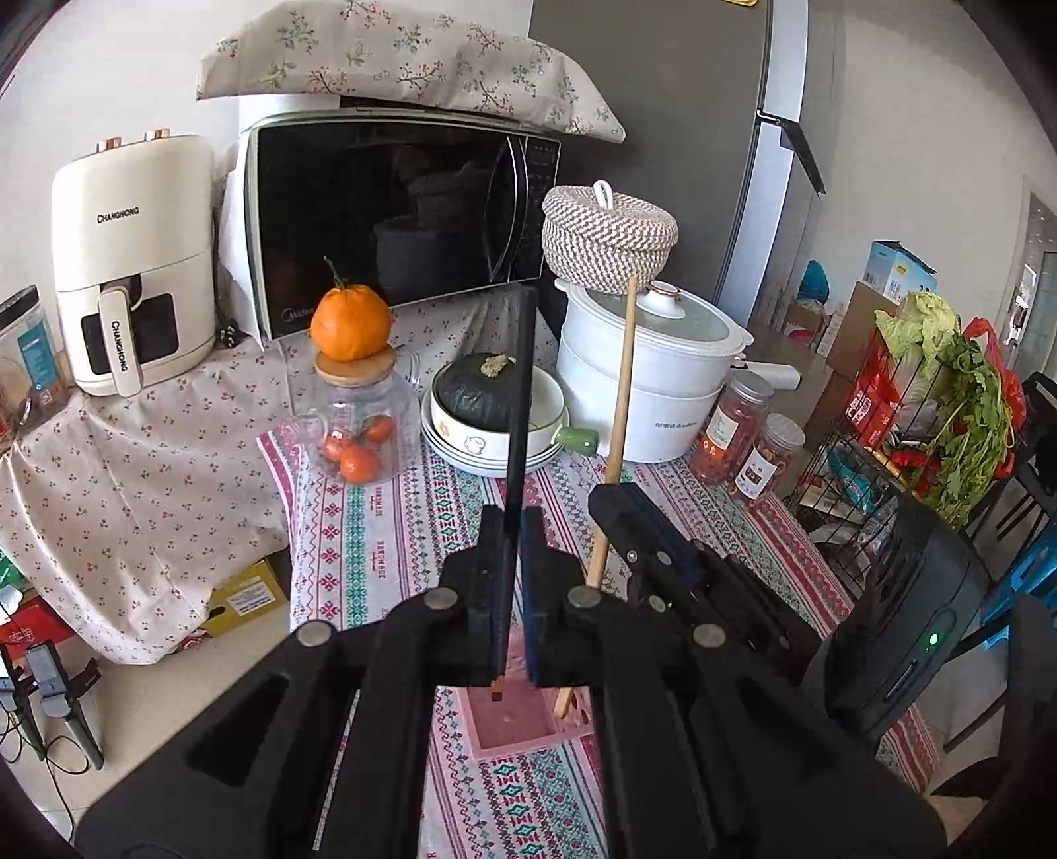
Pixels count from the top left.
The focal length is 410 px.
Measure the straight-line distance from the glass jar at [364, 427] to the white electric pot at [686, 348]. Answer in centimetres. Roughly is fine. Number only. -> 35
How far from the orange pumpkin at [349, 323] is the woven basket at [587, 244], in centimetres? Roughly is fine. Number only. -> 26
